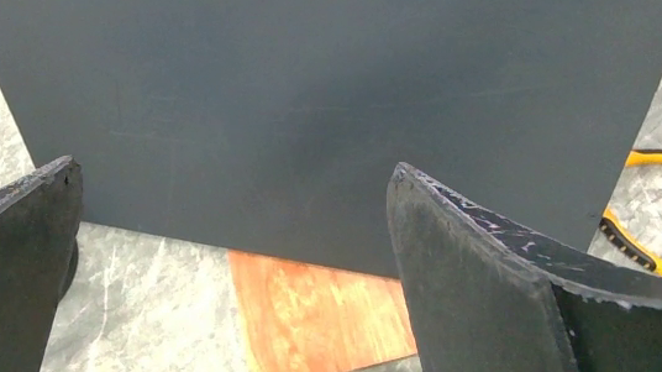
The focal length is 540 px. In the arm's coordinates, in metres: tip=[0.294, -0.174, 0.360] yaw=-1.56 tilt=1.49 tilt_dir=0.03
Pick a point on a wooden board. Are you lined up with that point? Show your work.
Wooden board: pixel (325, 326)
Where the gripper would land if lowered vertically: (323, 366)
Error right in the image ≈ 0.003 m
Error up in the image ≈ 0.030 m
Image right, in the arm's axes = (cos(yaw), sin(yaw)) = (cos(-1.56), sin(-1.56)) = (0.011, -1.000)
Image up, in the arm's axes = (-sin(yaw), cos(yaw)) = (1.000, 0.011)
Move = error right * image right + error up * image up = 0.003 * (0.011, -1.000) + 0.030 * (1.000, 0.011) = (0.030, -0.003) m
New position = tip + move = (0.294, -0.174) + (0.030, -0.003) = (0.324, -0.177) m
Length of the move = sqrt(0.030^2 + (-0.003)^2) = 0.030 m
Lined up (within 0.02 m)? 0.030 >= 0.02, so no
